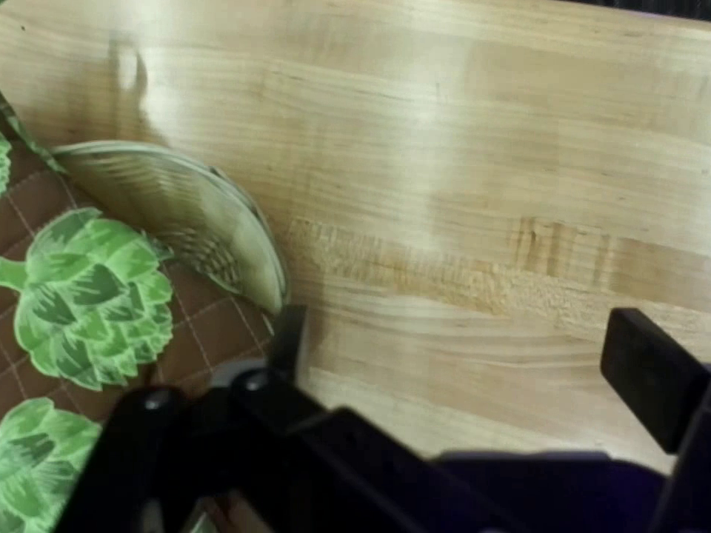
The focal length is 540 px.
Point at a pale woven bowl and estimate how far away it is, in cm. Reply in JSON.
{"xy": [180, 200], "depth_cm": 27.8}
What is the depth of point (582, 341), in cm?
27.4
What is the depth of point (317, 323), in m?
0.300
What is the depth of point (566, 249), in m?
0.272
